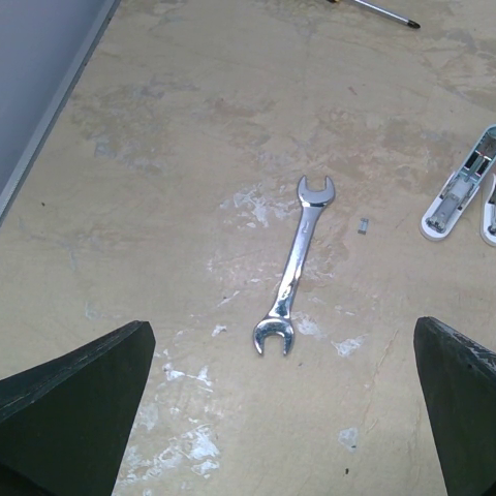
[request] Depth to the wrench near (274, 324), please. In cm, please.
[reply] 36.6 cm.
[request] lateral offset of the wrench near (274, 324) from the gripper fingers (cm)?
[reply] 1.9 cm to the left.
